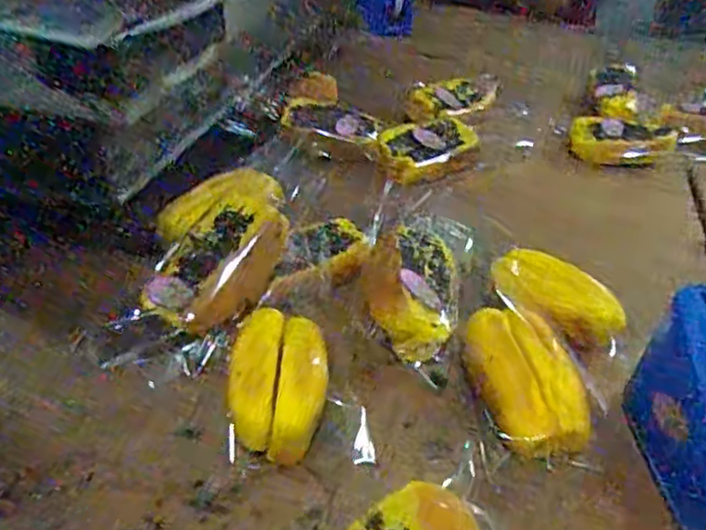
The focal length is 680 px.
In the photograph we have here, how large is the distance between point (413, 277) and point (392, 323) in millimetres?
42

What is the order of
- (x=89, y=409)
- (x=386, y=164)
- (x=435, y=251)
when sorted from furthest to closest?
1. (x=386, y=164)
2. (x=435, y=251)
3. (x=89, y=409)

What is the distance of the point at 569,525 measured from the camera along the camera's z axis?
418 mm

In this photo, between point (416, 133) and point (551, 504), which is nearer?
point (551, 504)

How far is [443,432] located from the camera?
0.478m

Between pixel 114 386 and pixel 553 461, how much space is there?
0.942 ft

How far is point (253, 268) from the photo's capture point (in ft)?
1.754

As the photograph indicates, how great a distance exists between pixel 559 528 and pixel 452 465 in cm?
7.7

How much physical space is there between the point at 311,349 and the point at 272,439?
70 mm

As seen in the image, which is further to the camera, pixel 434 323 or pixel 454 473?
pixel 434 323

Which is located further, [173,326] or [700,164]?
[700,164]

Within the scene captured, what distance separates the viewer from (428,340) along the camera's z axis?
504 millimetres

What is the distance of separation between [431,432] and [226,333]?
0.167 m

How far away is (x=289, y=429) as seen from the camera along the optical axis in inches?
17.49

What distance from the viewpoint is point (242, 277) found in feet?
1.741

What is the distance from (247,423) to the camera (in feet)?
1.426

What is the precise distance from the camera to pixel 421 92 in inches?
33.58

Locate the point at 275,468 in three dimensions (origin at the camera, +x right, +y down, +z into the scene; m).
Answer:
(-0.049, 0.128, 0.432)

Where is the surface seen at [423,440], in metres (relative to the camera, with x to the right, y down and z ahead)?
(0.049, 0.122, 0.472)

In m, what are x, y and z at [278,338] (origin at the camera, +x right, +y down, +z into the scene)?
(-0.052, 0.052, 0.481)

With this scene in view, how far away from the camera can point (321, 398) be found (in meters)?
0.460

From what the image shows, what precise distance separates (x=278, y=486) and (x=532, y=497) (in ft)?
0.529

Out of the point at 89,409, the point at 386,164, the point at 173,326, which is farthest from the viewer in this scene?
the point at 386,164
